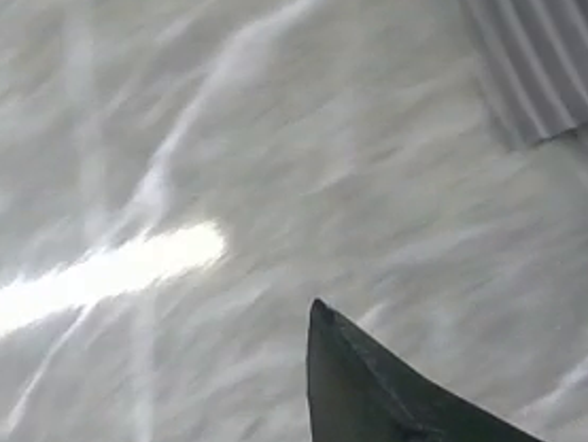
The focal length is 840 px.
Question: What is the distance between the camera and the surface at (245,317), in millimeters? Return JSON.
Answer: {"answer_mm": 346}

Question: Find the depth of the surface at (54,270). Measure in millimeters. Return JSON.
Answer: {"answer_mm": 357}

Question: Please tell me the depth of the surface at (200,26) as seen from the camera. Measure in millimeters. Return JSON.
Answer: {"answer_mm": 348}

